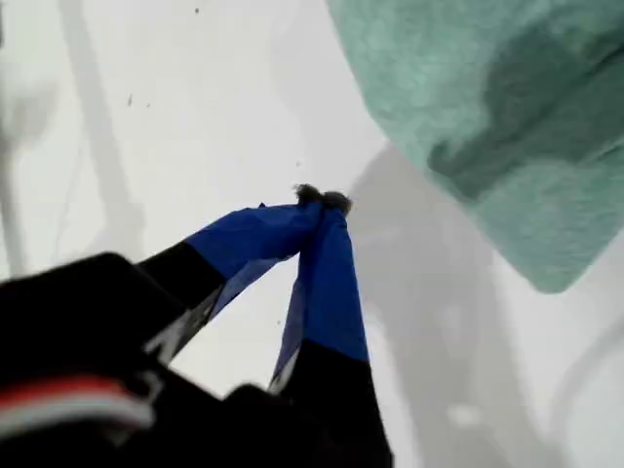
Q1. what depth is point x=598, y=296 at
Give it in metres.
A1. 0.183

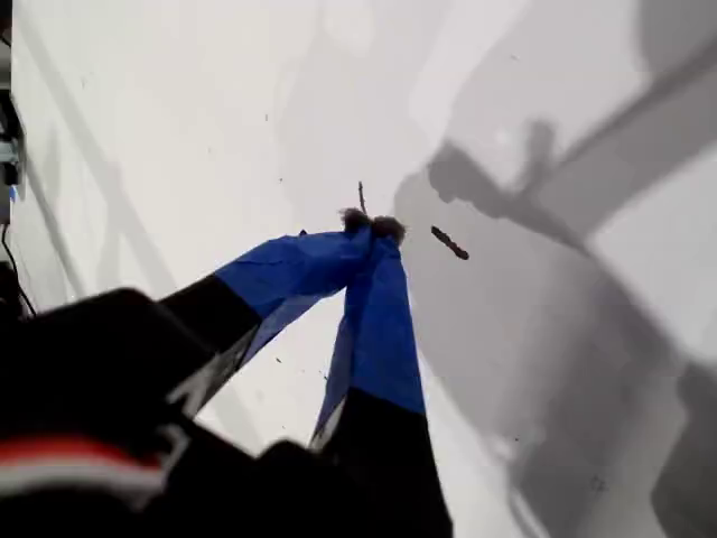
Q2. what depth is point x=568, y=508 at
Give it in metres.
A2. 0.152

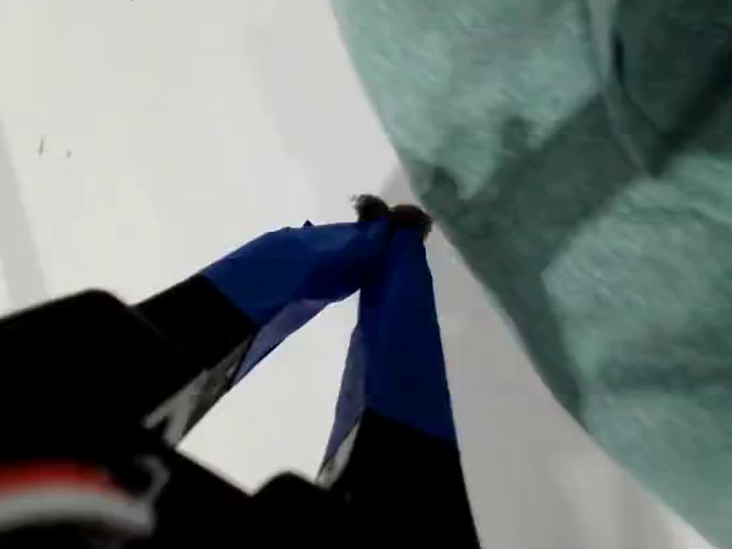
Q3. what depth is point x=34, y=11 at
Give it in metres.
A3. 0.255

